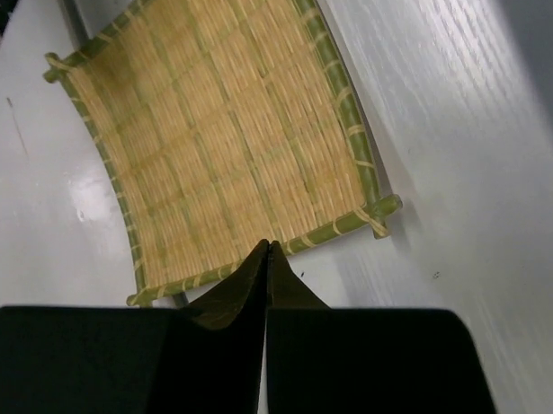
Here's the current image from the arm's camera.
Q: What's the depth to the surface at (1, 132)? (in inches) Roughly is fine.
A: 16 in
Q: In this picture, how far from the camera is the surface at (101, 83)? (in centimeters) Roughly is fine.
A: 28 cm
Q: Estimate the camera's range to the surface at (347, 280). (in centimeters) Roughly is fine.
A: 21 cm
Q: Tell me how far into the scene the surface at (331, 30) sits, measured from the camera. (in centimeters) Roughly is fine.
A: 19 cm
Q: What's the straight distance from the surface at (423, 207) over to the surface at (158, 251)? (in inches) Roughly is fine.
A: 8 in
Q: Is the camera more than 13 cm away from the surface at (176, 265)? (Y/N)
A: Y
